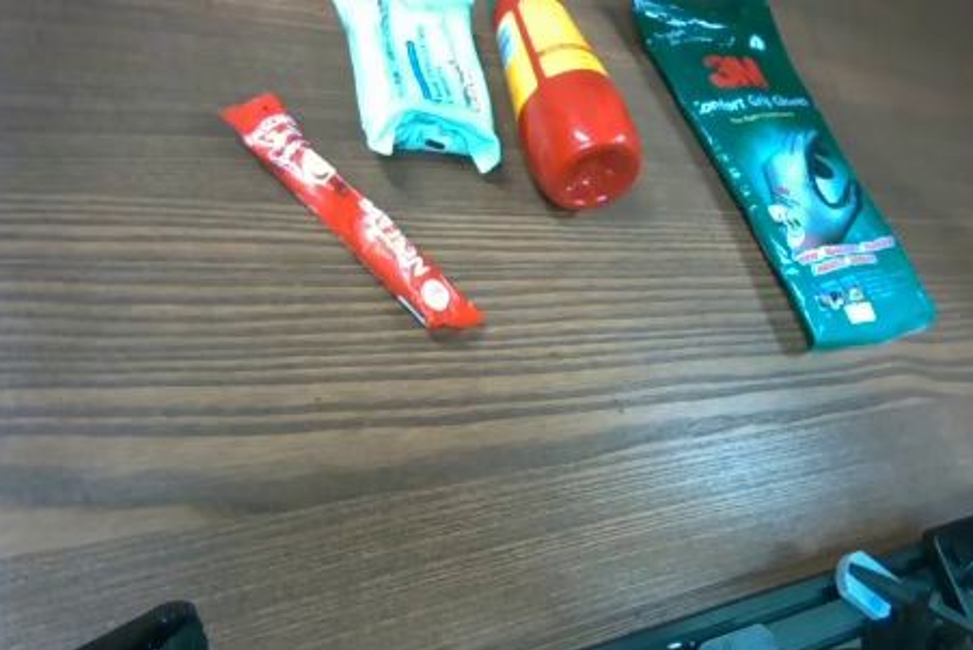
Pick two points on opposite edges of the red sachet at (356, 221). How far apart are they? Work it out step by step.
True span ≈ 14.7 cm
Opposite edges: (245, 104), (456, 327)
Apparent span = √((456 - 245)² + (327 - 104)²) = 307 px
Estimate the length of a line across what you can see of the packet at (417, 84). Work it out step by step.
True span ≈ 7.0 cm
Opposite edges: (357, 96), (482, 72)
Apparent span = √((482 - 357)² + (96 - 72)²) = 127 px
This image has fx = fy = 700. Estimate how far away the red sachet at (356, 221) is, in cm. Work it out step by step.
Distance = focal length × true span / apparent span = 700 × 14.7 / 307 = 33.5 cm
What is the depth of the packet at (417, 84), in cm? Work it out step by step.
Distance = focal length × true span / apparent span = 700 × 7.0 / 127 = 38.6 cm
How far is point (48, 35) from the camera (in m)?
0.32
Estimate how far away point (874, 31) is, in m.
0.64
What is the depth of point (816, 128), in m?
0.50
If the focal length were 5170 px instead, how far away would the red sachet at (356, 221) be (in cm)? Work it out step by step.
Distance = focal length × true span / apparent span = 5170 × 14.7 / 307 = 247.6 cm
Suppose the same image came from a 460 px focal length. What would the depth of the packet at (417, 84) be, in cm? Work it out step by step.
Distance = focal length × true span / apparent span = 460 × 7.0 / 127 = 25.4 cm
